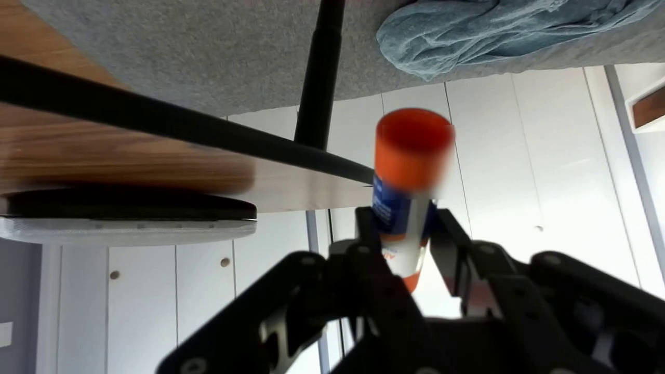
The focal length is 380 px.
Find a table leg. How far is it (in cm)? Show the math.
Location: (319, 78)
Edge pixels: (306, 71), (336, 75)
Span in the image = sqrt((336 - 306)^2 + (75 - 71)^2) = 30 px
Physical span: about 3.0 cm
Depth = focal length * physical span / span in the image = 380 * 3.0 / 30 = 38.0 cm
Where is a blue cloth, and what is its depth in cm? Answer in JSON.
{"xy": [468, 36], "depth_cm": 74.0}
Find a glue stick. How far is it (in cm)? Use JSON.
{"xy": [397, 208], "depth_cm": 14.5}
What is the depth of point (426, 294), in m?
2.015
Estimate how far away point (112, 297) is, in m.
2.148
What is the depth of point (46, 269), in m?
2.223
